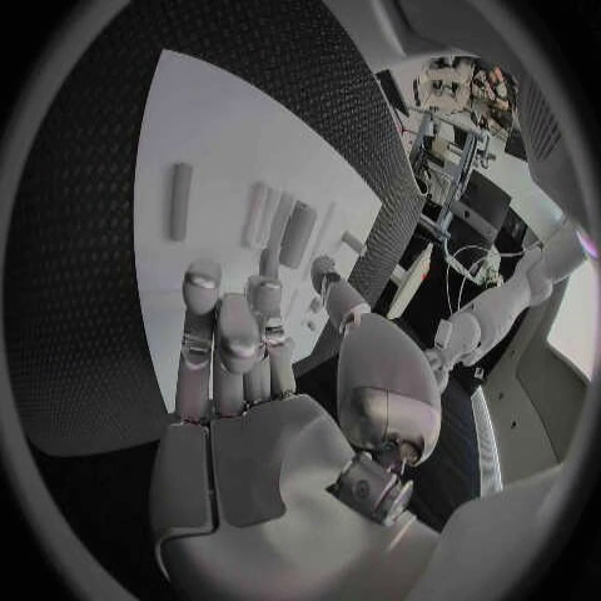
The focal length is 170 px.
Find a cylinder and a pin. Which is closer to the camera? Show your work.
Cylinder: at (299, 233), depth ≈ 17.8 cm
Pin: at (180, 202), depth ≈ 10.2 cm
Comparison: 10.2 < 17.8
Closer to the camera: pin
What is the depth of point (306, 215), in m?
0.170
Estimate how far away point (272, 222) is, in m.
0.180
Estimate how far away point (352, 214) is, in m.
0.265
